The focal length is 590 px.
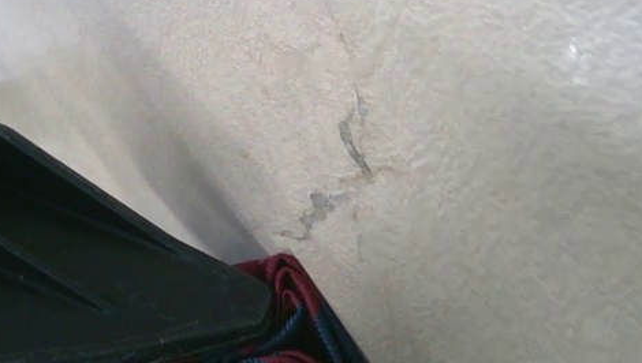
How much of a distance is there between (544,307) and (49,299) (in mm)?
99

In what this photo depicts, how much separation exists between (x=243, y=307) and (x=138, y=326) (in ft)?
0.079

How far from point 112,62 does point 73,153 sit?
0.086 metres

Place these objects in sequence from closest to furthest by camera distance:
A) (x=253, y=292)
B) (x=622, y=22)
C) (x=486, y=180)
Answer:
(x=622, y=22), (x=486, y=180), (x=253, y=292)

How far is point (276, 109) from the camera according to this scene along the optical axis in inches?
5.22

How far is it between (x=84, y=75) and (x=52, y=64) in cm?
3.6

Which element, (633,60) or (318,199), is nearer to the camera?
(633,60)

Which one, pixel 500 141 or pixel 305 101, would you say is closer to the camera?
pixel 500 141

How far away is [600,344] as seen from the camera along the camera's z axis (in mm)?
87

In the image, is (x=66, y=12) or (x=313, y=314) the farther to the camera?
(x=66, y=12)

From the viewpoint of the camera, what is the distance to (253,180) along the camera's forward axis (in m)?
0.149

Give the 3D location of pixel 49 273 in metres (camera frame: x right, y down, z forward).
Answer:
(-0.058, 0.020, 0.123)

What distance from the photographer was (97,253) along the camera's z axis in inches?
5.29

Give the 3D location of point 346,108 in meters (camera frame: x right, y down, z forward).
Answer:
(0.005, -0.014, 0.114)

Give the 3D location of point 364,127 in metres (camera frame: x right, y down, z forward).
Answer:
(0.008, -0.010, 0.112)

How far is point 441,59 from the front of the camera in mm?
94

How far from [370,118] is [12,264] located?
81 millimetres

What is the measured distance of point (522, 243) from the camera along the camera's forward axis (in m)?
0.092

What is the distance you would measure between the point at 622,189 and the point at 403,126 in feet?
0.123

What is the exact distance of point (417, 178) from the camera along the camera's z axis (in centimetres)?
10.6

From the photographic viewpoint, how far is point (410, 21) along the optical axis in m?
0.097

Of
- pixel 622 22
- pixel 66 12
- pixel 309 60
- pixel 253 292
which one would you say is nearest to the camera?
pixel 622 22

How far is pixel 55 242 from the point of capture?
0.133 meters
